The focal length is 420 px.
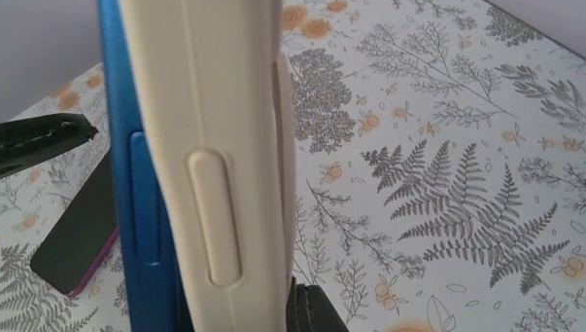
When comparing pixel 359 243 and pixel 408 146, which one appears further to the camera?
pixel 408 146

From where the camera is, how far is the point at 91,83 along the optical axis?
1.651ft

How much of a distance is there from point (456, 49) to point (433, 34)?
1.13 inches

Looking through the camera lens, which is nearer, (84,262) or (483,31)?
(84,262)

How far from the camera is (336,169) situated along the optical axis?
361mm

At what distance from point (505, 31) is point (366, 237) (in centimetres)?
23.5

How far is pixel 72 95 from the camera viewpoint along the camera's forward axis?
0.50 metres

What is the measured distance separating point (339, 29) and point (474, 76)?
14.7cm

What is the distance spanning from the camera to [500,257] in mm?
296

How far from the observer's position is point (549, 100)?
0.35 metres

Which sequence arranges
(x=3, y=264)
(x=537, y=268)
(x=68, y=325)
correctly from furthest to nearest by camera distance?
(x=3, y=264) → (x=68, y=325) → (x=537, y=268)

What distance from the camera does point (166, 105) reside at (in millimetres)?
37

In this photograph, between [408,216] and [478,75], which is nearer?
[408,216]

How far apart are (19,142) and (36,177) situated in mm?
429

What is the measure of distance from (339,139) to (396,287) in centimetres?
13.6

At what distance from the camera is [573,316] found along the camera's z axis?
0.27 meters

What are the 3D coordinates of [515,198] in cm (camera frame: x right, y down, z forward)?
(16.3, 2.3, 31.4)

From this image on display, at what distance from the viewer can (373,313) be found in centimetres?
29.6

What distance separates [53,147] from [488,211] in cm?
30.2

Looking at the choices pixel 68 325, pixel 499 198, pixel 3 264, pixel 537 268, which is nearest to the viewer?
pixel 537 268

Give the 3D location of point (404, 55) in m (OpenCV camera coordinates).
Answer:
(0.107, -0.107, 0.407)

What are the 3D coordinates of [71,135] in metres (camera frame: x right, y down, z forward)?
(-0.048, -0.007, 0.088)

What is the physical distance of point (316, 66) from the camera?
42.7 cm
